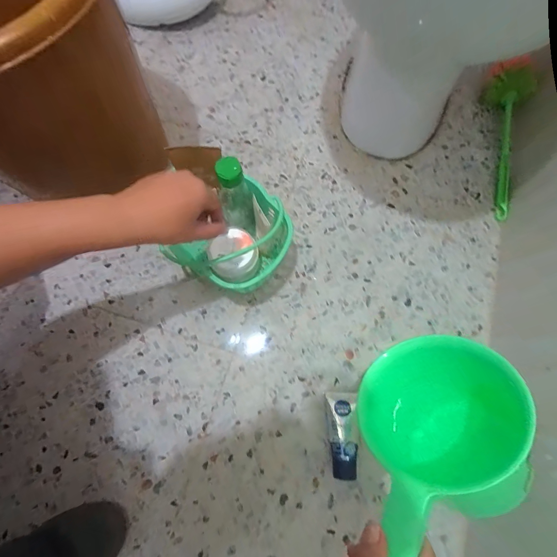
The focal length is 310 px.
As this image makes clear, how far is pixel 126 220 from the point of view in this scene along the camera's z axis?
10.71 inches

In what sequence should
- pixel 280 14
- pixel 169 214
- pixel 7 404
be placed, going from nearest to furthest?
pixel 169 214, pixel 7 404, pixel 280 14

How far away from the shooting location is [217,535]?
17.16 inches

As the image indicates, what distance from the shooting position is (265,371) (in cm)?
49.9

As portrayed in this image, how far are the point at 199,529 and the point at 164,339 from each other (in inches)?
10.96

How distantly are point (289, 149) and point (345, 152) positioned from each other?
0.375 feet

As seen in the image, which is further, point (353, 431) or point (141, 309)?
point (141, 309)

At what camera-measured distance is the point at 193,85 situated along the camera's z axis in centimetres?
66.7

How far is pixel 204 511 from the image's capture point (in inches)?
17.47

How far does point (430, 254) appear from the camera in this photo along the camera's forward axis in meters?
0.556

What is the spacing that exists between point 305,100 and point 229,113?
0.165 metres

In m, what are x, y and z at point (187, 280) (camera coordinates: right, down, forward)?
(-0.159, 0.003, 0.536)

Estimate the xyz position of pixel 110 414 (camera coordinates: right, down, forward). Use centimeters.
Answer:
(-26.3, 21.3, 47.8)

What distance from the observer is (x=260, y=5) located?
0.734 meters

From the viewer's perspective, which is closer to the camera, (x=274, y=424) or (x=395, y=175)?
(x=274, y=424)

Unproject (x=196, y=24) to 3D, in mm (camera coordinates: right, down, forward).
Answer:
(-190, -587, 706)

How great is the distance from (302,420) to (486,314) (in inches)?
14.01

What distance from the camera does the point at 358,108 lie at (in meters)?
0.633

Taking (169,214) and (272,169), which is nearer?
(169,214)

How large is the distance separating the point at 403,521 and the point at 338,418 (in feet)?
0.784

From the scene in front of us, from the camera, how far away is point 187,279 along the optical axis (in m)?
0.536

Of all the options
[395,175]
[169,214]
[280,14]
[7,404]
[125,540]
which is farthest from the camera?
[280,14]

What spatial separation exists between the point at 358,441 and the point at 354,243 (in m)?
0.326
